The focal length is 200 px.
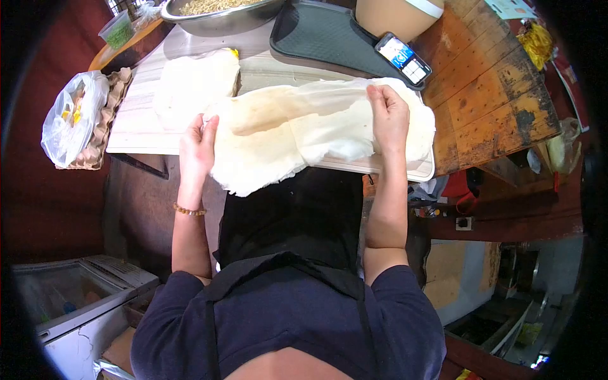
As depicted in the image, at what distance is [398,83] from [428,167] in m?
0.220

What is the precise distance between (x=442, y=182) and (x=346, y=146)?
25.75 inches

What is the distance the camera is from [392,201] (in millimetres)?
303

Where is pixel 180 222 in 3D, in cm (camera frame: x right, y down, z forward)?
(-19.5, 5.2, 27.1)

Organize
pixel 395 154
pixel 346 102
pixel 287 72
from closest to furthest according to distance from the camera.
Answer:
1. pixel 395 154
2. pixel 346 102
3. pixel 287 72

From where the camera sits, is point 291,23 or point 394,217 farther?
point 291,23

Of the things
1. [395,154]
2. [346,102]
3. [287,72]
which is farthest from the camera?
[287,72]

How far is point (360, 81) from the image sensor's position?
0.259 metres

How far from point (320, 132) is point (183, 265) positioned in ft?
1.082

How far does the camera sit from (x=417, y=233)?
1.144 m

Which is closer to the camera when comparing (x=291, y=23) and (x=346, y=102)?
(x=346, y=102)

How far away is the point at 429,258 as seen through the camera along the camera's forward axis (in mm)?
1117

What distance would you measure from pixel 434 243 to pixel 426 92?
1117mm

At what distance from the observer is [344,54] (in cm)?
40.1

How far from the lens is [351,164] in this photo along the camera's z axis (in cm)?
36.3

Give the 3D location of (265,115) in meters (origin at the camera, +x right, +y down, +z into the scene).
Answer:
(-0.059, -0.127, 0.312)

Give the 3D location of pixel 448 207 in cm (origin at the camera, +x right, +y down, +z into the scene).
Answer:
(86.3, 10.1, 88.7)

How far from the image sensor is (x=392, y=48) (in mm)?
381

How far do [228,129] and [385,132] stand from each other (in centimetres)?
25.1

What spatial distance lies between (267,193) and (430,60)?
2.132ft

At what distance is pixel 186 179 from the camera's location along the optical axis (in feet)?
0.854

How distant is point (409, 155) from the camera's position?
35.4 centimetres
